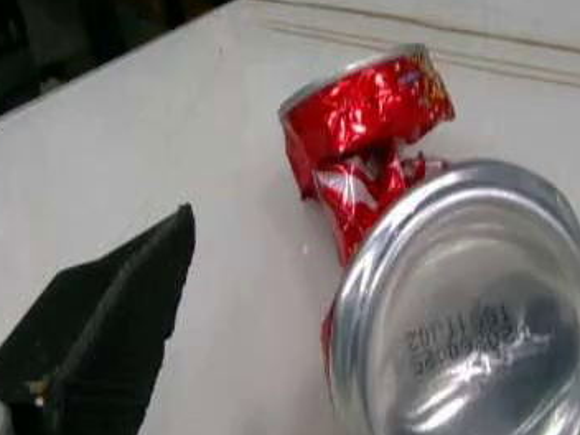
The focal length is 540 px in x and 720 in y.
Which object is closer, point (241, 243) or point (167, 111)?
point (241, 243)

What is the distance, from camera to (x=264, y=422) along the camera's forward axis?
0.436 feet

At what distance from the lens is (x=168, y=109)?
26.4 cm

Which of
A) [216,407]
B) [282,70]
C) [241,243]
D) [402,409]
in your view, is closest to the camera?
[402,409]

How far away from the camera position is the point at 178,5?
6.989ft

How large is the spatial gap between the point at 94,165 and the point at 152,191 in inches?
1.45

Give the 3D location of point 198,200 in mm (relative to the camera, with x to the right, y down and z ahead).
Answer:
(-33, -5, 205)

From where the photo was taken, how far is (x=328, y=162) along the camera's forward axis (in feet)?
0.506

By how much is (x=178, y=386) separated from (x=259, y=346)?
22mm

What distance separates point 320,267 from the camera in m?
0.168

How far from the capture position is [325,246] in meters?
0.174

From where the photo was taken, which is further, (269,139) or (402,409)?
(269,139)

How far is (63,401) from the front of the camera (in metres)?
0.077

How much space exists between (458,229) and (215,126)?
0.529ft

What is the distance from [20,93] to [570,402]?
211.7cm

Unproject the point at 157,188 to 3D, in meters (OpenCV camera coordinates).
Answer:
(-0.050, -0.008, 0.217)

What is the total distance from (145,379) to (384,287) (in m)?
0.044

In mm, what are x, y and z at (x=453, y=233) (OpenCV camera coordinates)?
(32, 2, 100)

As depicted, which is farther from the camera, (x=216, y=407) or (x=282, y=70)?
(x=282, y=70)

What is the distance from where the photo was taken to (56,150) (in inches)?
9.96

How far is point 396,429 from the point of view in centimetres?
10.0

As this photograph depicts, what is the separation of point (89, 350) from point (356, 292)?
0.145 ft

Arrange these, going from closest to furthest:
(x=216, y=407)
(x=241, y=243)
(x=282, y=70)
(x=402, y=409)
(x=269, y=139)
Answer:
(x=402, y=409) → (x=216, y=407) → (x=241, y=243) → (x=269, y=139) → (x=282, y=70)
